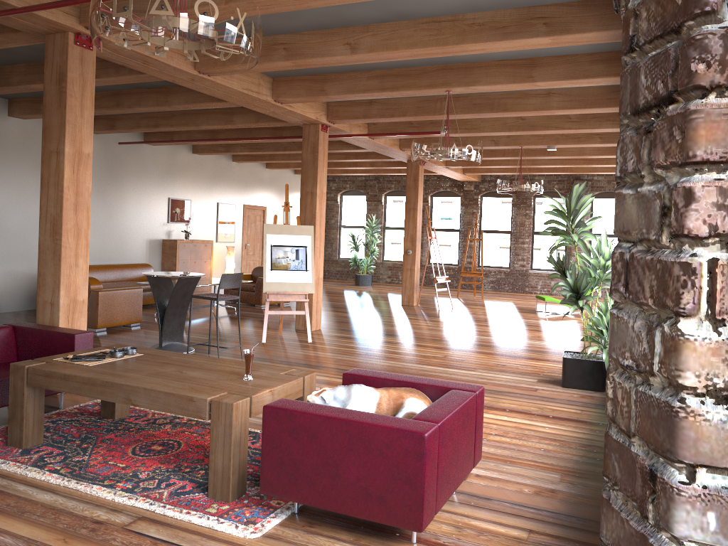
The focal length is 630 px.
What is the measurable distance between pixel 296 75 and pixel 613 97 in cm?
385

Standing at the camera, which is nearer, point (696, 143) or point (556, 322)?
point (696, 143)

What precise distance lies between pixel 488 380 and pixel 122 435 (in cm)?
370

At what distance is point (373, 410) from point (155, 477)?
1.35 m

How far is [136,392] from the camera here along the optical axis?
359 centimetres

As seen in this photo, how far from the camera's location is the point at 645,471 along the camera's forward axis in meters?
0.71

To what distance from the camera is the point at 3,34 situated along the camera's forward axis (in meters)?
5.65

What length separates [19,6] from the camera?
4768mm

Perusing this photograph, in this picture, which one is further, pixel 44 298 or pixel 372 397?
pixel 44 298

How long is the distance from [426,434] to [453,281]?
1537 centimetres

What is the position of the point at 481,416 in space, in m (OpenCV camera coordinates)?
(0.69, 1.02, 3.70)

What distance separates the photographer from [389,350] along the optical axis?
809 cm

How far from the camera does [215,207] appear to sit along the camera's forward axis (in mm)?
14829

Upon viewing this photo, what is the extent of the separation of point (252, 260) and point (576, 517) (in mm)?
13581

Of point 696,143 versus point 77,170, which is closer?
point 696,143

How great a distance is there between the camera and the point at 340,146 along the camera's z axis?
40.9ft

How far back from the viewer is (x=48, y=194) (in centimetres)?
540

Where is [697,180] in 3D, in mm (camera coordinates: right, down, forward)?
(344, -66, 649)

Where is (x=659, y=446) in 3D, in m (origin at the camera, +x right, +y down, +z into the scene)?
(0.32, 0.22, 0.69)

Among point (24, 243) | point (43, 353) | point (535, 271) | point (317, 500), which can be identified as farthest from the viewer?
point (535, 271)

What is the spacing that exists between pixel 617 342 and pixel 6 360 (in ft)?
17.9

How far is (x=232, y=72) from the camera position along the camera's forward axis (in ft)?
11.2

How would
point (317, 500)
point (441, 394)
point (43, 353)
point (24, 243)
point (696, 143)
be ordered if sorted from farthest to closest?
point (24, 243), point (43, 353), point (441, 394), point (317, 500), point (696, 143)
